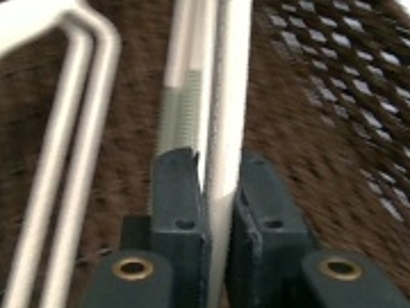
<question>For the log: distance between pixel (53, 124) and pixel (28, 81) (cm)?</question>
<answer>2.8cm</answer>
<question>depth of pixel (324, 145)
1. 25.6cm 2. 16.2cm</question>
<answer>1</answer>
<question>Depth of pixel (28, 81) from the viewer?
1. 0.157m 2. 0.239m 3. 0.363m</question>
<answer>2</answer>
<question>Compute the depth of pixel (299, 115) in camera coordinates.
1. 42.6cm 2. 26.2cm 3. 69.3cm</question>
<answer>2</answer>
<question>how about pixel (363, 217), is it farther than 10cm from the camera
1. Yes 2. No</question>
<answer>1</answer>
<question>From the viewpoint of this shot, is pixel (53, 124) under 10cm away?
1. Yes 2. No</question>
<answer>2</answer>
